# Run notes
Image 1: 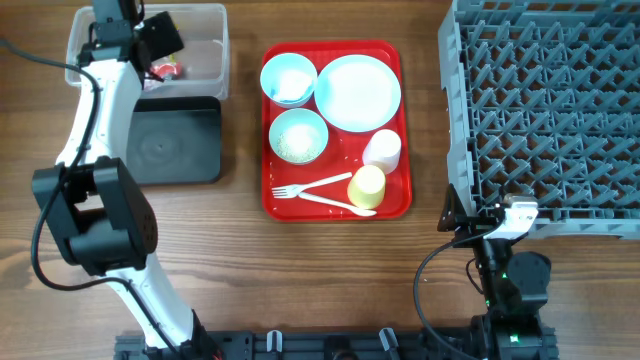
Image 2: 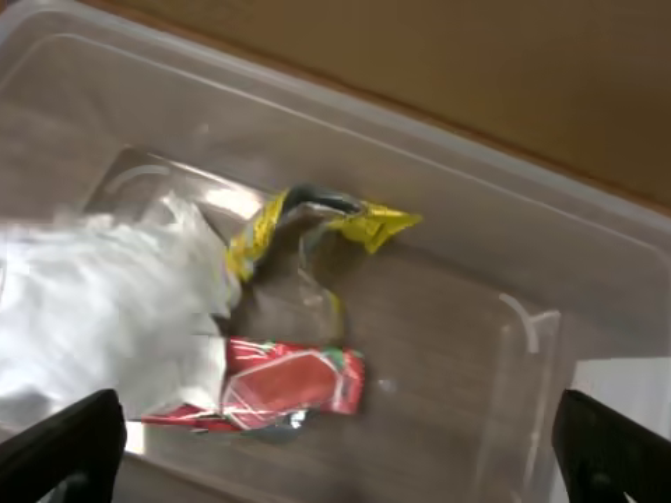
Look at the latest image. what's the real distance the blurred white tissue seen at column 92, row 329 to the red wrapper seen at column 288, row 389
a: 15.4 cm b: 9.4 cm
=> b
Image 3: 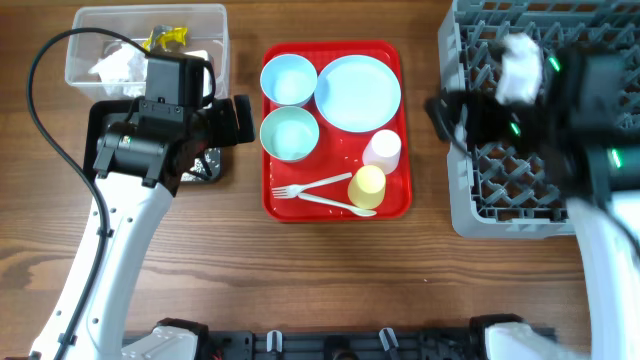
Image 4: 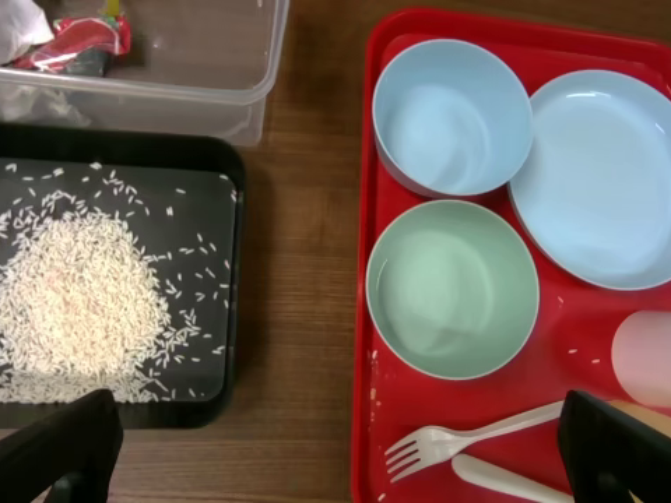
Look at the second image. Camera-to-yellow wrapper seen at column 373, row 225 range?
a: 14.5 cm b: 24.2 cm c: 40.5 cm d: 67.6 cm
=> b
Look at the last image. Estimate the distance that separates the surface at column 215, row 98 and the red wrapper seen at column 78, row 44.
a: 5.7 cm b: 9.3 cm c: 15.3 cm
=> c
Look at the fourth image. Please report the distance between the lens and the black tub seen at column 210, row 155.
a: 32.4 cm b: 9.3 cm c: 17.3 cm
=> a
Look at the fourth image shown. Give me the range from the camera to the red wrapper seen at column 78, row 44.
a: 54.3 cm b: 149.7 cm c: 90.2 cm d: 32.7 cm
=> d
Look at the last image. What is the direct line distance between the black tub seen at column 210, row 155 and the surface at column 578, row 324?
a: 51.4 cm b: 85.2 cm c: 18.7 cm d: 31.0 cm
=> d
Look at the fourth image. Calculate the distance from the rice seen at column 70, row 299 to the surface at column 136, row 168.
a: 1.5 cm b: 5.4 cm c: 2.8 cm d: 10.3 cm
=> d
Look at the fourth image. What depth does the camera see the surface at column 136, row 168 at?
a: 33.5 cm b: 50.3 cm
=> a
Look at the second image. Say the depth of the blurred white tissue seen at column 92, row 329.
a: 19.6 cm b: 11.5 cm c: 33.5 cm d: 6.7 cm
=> a
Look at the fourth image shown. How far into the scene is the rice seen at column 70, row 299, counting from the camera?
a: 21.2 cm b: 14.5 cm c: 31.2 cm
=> c
